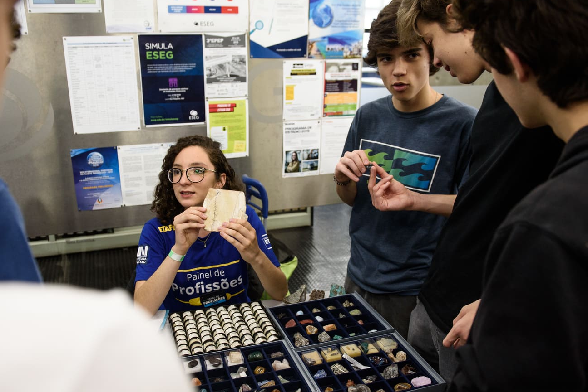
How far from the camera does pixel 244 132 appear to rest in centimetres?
332

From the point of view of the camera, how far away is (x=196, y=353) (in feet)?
5.03

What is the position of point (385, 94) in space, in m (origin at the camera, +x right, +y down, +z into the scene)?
(0.88, -0.98, 4.38)

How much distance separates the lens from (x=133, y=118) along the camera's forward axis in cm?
301

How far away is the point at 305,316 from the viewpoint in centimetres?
181

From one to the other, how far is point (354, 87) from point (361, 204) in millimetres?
1633

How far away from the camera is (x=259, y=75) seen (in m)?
3.25

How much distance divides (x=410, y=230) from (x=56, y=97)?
7.83ft

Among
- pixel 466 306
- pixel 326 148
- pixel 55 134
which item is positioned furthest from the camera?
pixel 326 148

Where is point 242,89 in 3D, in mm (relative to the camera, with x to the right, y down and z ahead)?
(-381, -779, 3240)

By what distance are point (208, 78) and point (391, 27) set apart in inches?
60.9

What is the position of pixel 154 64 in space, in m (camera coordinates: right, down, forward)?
(-0.95, -0.89, 2.98)

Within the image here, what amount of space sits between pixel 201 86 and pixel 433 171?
1.83 meters

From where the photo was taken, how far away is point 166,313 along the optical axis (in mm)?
1801

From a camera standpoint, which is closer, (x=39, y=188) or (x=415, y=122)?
(x=415, y=122)

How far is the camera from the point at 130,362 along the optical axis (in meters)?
0.34

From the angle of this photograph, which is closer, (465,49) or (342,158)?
(465,49)

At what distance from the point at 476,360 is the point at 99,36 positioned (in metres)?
2.89

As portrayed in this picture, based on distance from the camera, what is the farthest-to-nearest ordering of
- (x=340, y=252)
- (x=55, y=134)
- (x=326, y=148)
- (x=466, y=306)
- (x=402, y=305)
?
(x=340, y=252) > (x=326, y=148) > (x=55, y=134) > (x=402, y=305) > (x=466, y=306)

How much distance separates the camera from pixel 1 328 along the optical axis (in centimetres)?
31

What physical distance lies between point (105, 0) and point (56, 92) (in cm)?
67

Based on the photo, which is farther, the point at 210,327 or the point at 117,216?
the point at 117,216

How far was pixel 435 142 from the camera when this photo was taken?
1.99 metres
